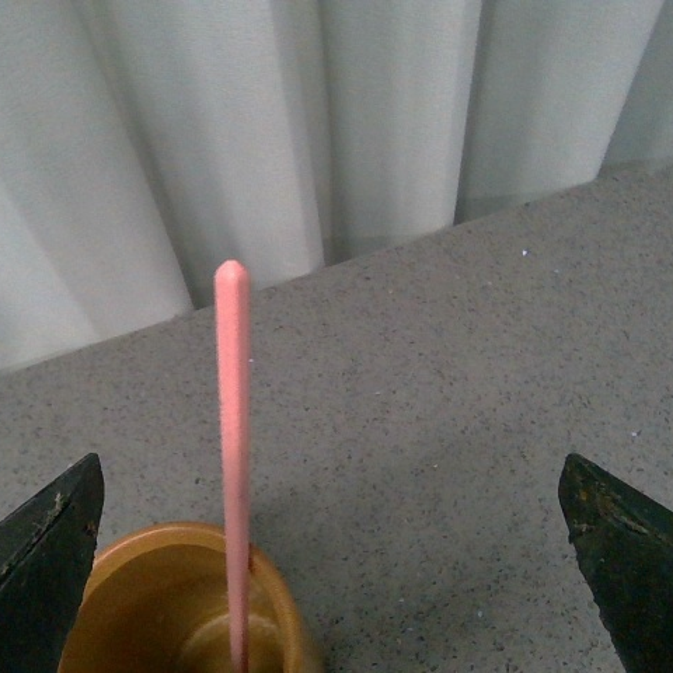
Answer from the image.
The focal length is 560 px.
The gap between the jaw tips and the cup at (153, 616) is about 154mm.
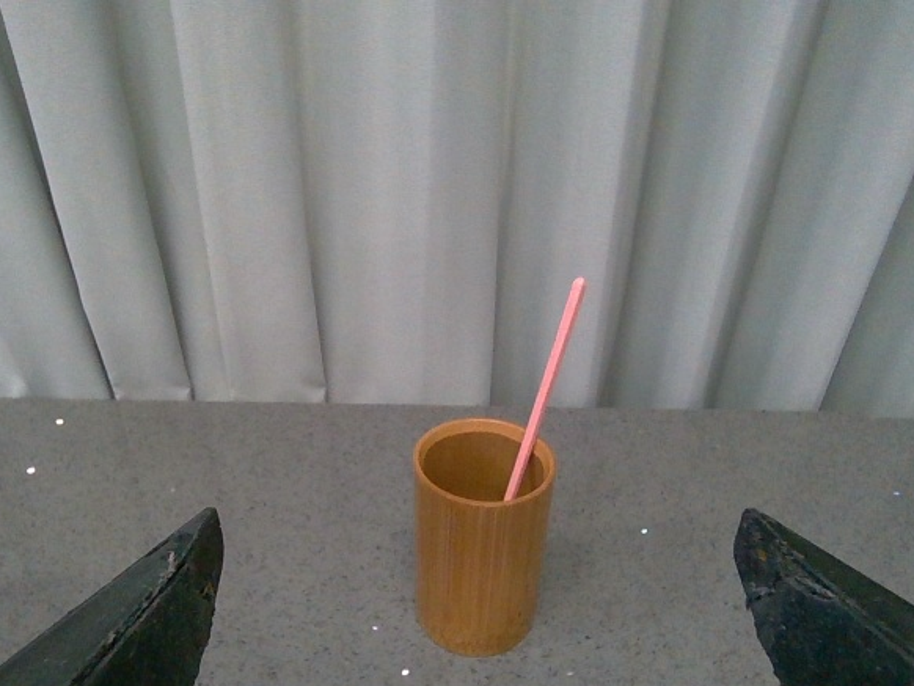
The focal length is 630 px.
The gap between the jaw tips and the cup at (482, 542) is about 255mm.
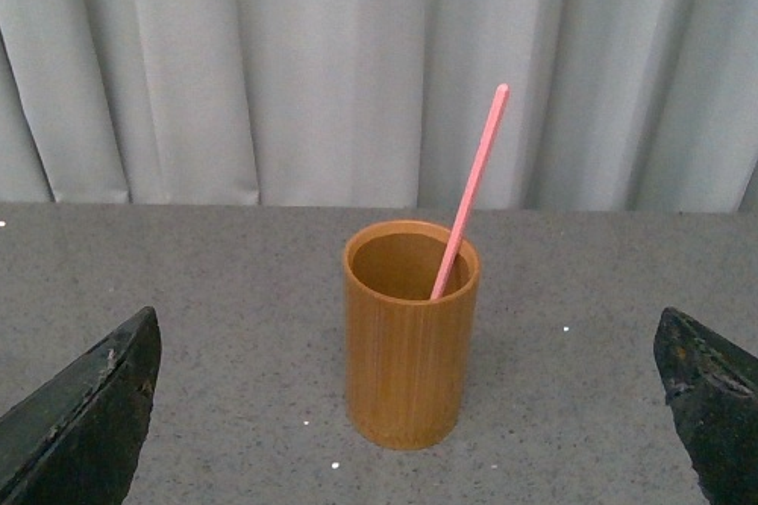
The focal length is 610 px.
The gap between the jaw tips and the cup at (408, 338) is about 255mm.
